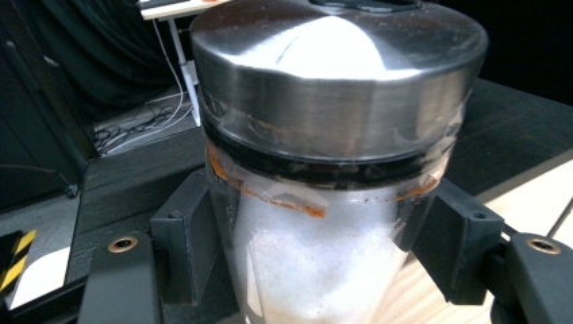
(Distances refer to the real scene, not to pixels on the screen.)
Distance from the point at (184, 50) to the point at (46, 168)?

36.6 in

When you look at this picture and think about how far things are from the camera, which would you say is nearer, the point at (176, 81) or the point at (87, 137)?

The point at (87, 137)

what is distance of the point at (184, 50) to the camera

67.6 in

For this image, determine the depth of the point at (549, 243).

2.5 in

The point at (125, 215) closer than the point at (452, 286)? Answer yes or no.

No

